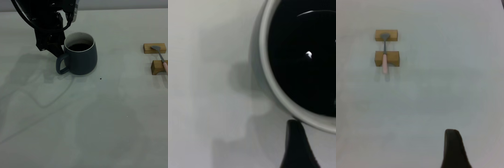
Q: Quick one: depth of the pink spoon at <384, 59>? Tell me briefly.
A: Roughly 0.523 m from the viewpoint.
Q: Estimate the depth separation of the spot at <410, 38> relative to the spot at <482, 110>. Tell me briefly.
A: Something like 0.100 m.
Q: For the log: distance between the pink spoon at <384, 59> and the spot at <348, 61>? Tell me briefly.
A: It comes to 0.107 m.
Q: At what distance from the camera does the spot at <482, 75> appear? Tell me briefly.
A: Roughly 0.550 m.
Q: Taking 0.27 m as the threshold, is the spot at <359, 66> beyond it from the camera? Write 1 for yes and 0 for no.
A: 1
Q: Can you measure the spot at <482, 110> to the spot at <359, 66>? Tell me briefly.
A: Best guess: 0.323 m.
Q: How far away from the viewer does the spot at <431, 155> sit? Tell me briefly.
A: 0.447 m, roughly.
Q: What's the as-the-crow-flies distance from the spot at <431, 155> to the spot at <431, 13>? Tell me briefly.
A: Approximately 0.420 m.
